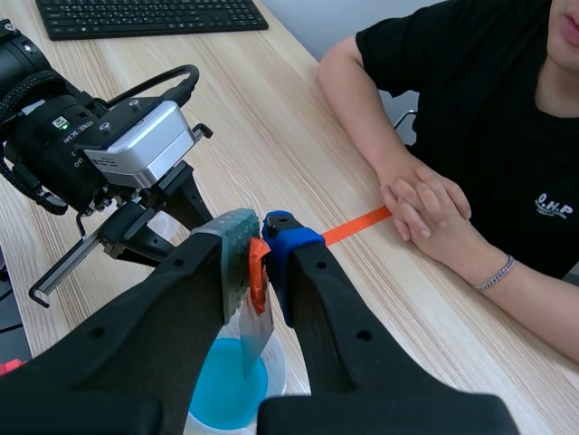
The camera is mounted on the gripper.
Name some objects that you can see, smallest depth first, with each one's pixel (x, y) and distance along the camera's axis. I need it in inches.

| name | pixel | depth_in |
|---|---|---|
| blue bowl | [223, 398] | 13.3 |
| orange tape strip | [341, 232] | 19.9 |

